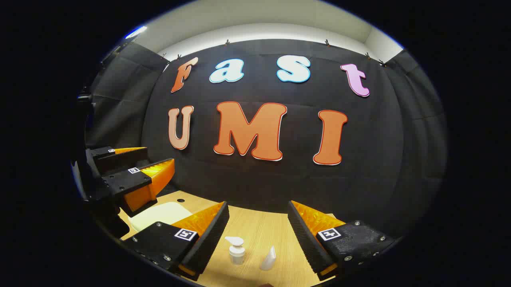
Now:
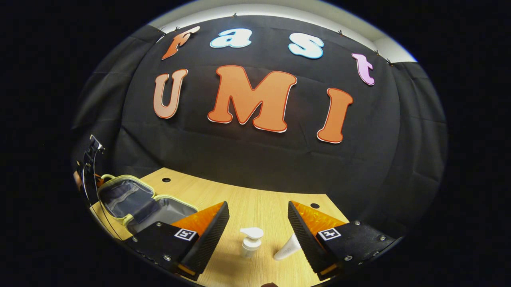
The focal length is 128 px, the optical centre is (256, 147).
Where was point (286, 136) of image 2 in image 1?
[283, 163]
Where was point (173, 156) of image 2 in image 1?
[187, 181]
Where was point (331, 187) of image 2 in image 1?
[337, 207]
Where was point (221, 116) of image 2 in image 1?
[225, 149]
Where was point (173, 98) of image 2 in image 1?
[184, 132]
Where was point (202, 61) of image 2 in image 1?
[204, 96]
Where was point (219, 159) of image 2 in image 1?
[227, 185]
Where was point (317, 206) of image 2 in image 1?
hidden
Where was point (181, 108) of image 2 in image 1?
[191, 140]
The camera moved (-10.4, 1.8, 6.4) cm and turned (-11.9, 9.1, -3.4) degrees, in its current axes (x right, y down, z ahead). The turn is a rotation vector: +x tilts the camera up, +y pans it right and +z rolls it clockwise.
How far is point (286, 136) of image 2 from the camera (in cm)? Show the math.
In image 1: (283, 163)
Lens distortion: small
Corrected for the turn = (283, 163) rotated by (11.9, -9.1, 3.4) degrees = (262, 137)
Shift in x = 262 - 286 = -24 px
Pixels from centre = 262 - 256 = 6 px
Depth = (focal length * move right - pixels from centre * move ahead) / shift = (128 * (-10.4) - 6 * 6.4) / (-24) = (-1331.2 - 38.4) / (-24) = -1369.6 / (-24) = 57.1 cm
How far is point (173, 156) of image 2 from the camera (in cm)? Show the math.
In image 1: (187, 181)
Lens distortion: too large to triangulate
Depth: about 63.8 cm
